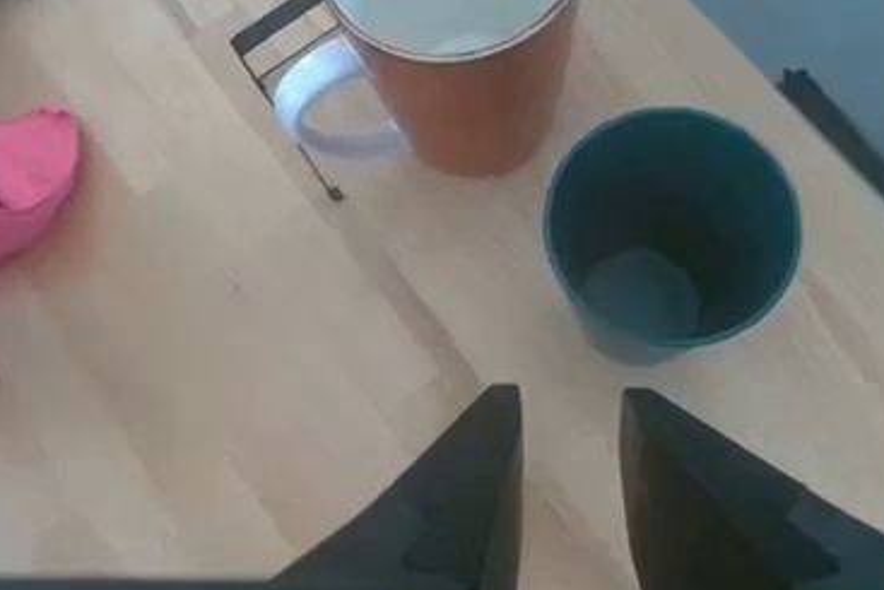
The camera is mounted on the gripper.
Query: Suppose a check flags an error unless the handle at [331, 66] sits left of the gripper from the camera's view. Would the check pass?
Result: Yes.
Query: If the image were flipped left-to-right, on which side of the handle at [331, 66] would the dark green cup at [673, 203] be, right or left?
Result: Left.
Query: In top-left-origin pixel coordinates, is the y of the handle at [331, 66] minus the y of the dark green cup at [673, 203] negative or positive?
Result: Negative.
